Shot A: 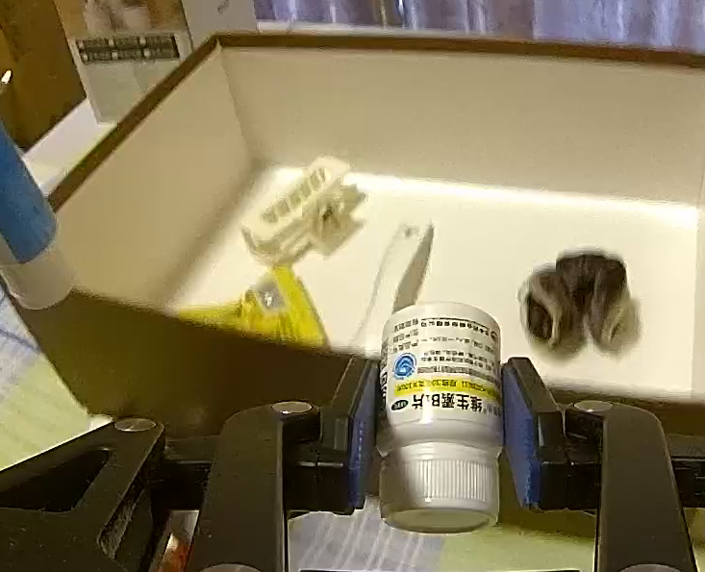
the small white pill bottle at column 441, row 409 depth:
12.7 cm
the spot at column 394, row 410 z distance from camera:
13.1 cm
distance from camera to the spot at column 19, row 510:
6.9 cm
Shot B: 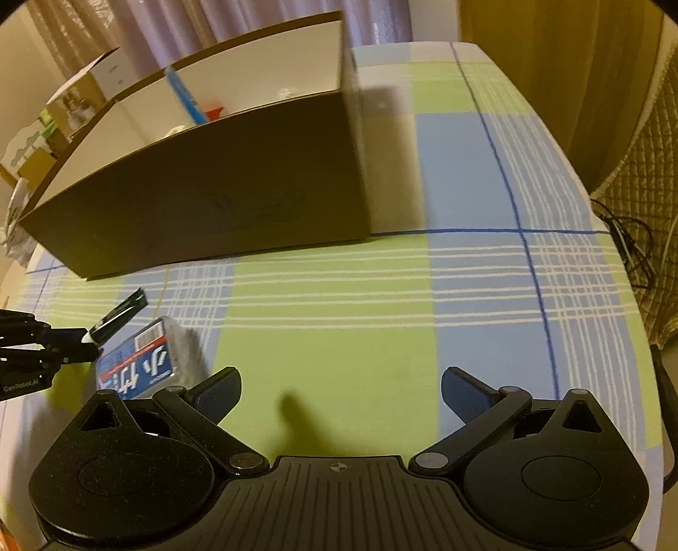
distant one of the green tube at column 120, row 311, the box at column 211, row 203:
the green tube
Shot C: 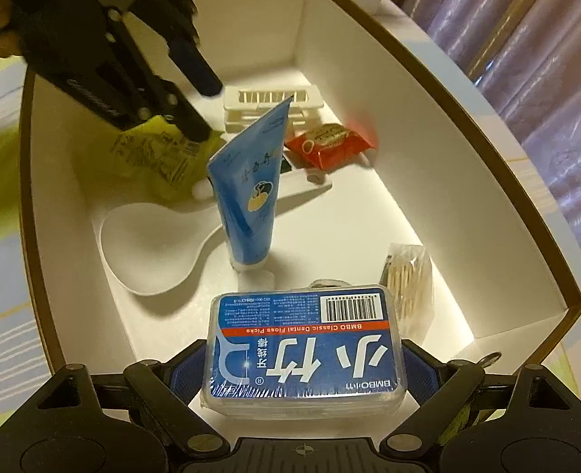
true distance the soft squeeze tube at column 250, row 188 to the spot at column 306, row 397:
8.9 cm
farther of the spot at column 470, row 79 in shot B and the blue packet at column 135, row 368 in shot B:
the spot at column 470, row 79 in shot B
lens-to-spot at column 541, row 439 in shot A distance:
9.9 cm
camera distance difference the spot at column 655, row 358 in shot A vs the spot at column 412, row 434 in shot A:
23.8 cm
